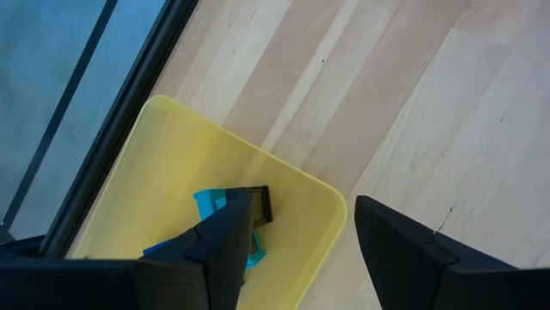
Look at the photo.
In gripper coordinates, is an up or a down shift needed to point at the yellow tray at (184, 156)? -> Down.
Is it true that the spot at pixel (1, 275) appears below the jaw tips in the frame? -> Yes.
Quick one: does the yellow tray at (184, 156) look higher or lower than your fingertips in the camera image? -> Higher.
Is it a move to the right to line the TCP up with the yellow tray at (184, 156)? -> No
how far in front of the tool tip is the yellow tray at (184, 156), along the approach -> Roughly 18.1cm.
